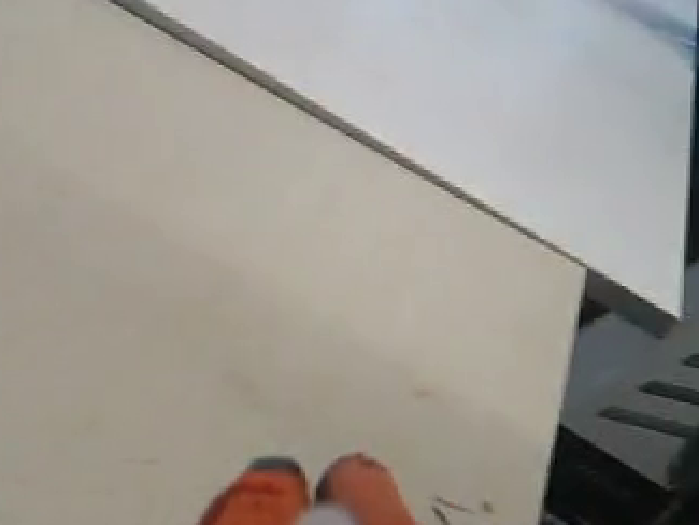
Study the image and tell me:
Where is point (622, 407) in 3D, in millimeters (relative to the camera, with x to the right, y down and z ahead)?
(423, 225, 1666)

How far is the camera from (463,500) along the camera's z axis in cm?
56.9

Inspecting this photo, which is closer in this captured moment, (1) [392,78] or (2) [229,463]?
(2) [229,463]

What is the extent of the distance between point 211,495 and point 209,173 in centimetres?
26.6

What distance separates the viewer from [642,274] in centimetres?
85.2

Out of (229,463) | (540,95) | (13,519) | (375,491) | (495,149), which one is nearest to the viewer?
(375,491)

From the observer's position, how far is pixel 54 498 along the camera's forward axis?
0.458 meters

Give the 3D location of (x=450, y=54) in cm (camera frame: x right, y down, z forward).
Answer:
(9.8, -20.2, 103.2)

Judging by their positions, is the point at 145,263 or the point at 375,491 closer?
the point at 375,491

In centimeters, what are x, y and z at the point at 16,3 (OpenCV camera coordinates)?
(-24.1, -18.7, 75.8)

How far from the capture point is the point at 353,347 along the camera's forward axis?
628 mm

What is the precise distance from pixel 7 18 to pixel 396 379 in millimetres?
378

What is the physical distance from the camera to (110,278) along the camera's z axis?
1.905ft

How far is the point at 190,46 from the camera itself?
0.825 meters

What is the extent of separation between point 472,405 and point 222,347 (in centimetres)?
15.8

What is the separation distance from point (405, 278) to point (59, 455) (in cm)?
29.6

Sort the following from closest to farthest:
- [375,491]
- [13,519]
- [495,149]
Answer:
[375,491], [13,519], [495,149]

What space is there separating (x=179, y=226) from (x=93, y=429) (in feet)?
0.585

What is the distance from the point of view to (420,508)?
55.1 cm

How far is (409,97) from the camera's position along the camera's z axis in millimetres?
911

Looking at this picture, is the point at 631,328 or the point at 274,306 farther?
the point at 631,328

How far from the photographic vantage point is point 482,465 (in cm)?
59.7

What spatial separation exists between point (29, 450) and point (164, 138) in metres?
0.291
